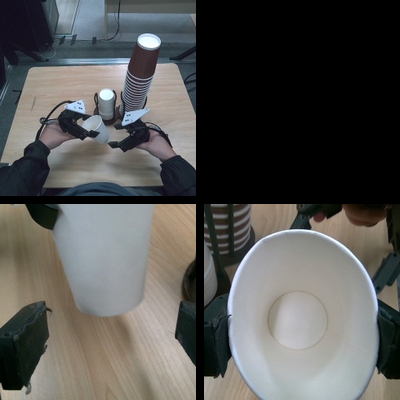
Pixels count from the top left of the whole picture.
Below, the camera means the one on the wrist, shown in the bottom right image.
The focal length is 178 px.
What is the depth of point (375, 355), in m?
0.07
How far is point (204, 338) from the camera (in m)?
0.07
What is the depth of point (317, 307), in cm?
11.8
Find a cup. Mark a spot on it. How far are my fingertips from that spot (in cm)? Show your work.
Where the fingertips would meet: at (291, 313), depth: about 11.4 cm
Cup: at (303, 314), depth: about 12.1 cm
Forward = object depth - fingertip depth = 12.1 - 11.4 = 0.7 cm
Right of the fingertips: about 0.9 cm
Down from the fingertips: about 0.1 cm
Straight-line distance = sqrt(forward^2 + right^2 + down^2) = sqrt(0.7^2 + 0.9^2 + 0.1^2) = 1.1 cm
